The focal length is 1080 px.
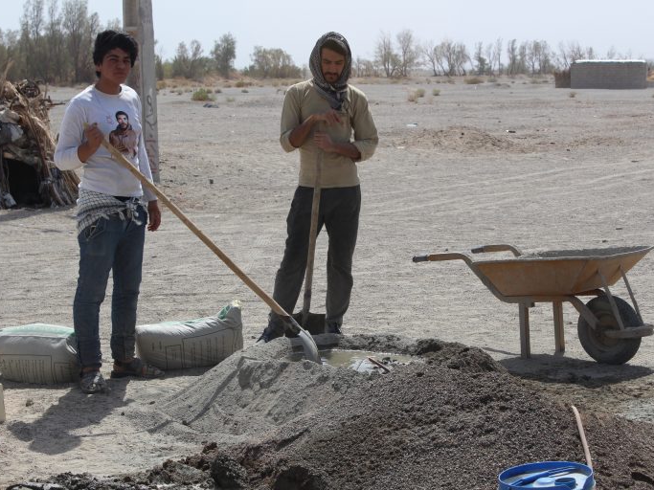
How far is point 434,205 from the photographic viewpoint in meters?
14.0

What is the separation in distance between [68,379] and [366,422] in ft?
8.21

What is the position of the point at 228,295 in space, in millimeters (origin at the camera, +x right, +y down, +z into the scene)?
(-799, 407, 8784)

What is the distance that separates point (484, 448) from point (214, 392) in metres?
1.99

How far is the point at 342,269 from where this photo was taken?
21.9 feet

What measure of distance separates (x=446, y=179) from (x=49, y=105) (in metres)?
5.99

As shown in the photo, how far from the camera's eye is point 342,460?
4.32 metres

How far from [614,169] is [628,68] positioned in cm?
3715

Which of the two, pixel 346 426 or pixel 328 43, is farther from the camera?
pixel 328 43

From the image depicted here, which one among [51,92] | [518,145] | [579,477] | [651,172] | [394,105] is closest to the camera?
[579,477]

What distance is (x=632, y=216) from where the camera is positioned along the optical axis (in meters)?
12.6

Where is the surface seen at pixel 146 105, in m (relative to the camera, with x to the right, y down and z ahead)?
(-2.48, -1.91, 14.89)

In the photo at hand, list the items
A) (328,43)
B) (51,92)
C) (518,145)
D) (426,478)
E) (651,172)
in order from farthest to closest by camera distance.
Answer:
(51,92)
(518,145)
(651,172)
(328,43)
(426,478)

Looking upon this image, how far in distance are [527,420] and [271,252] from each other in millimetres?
6573

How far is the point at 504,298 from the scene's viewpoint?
21.8ft

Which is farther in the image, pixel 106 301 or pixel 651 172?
pixel 651 172

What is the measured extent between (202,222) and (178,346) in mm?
6390

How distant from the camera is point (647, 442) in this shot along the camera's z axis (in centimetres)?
442

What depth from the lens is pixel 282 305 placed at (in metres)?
6.77

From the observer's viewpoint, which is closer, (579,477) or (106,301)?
(579,477)

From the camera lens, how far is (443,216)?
1301 centimetres

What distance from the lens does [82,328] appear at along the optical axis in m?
6.07

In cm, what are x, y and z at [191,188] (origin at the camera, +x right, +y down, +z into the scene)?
(-192, -81, 1544)
